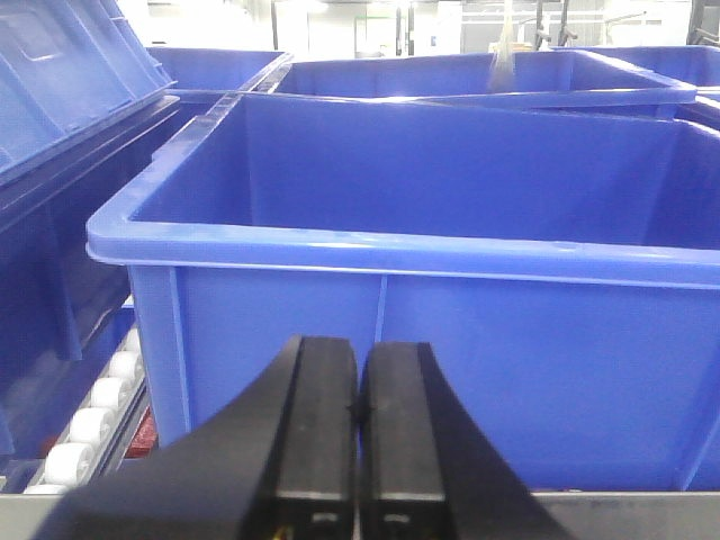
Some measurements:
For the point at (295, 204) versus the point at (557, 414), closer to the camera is the point at (557, 414).
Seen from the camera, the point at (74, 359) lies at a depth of 0.460 m.
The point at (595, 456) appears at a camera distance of 0.325 m.
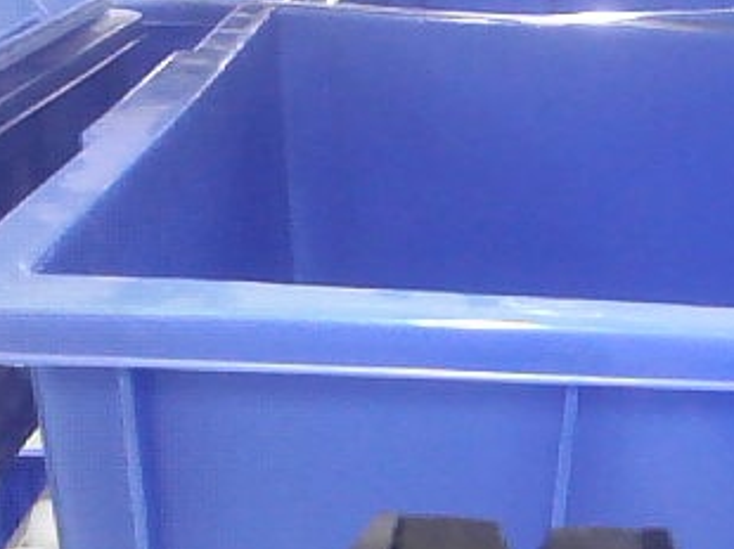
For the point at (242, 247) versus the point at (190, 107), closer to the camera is the point at (190, 107).
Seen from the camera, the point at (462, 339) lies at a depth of 0.255 m.
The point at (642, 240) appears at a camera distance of 0.591 m.
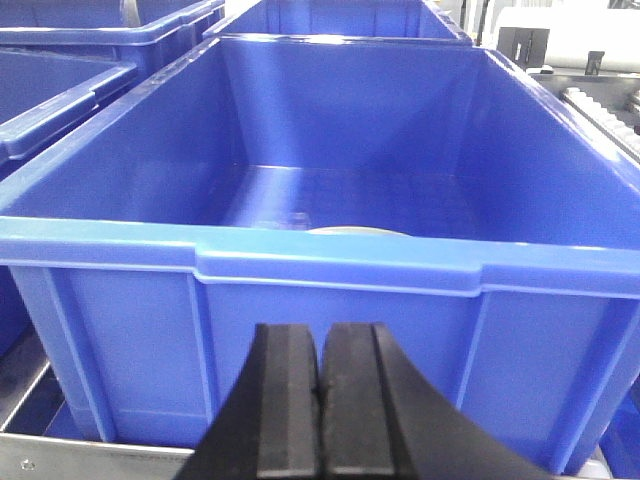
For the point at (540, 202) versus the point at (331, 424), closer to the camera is the point at (331, 424).
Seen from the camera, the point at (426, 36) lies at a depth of 0.898 m.
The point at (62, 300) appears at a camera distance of 0.248 m.
